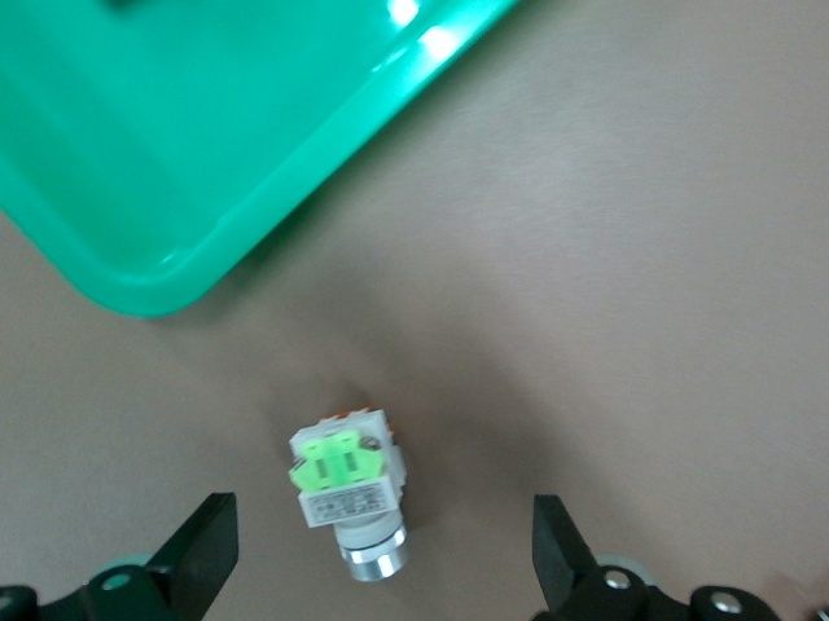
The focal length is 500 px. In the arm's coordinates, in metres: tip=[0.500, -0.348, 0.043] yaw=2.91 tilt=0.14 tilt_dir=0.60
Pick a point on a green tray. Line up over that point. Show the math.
Green tray: at (169, 126)
Spot straight below the gripper: (406, 437)
Error right in the image ≈ -0.093 m
Error up in the image ≈ 0.132 m
Image right, in the arm's axes = (cos(yaw), sin(yaw)) = (cos(2.91), sin(2.91)) = (-0.973, 0.230)
Image up, in the arm's axes = (-sin(yaw), cos(yaw)) = (-0.230, -0.973)
Move = error right * image right + error up * image up = -0.093 * (-0.973, 0.230) + 0.132 * (-0.230, -0.973) = (0.060, -0.150) m
Target = tip + move = (0.500, -0.348) + (0.060, -0.150) = (0.560, -0.498) m
Distance to move = sqrt(0.060^2 + (-0.150)^2) = 0.162 m
Lined up to begin with (within 0.02 m)? 0.162 >= 0.02, so no
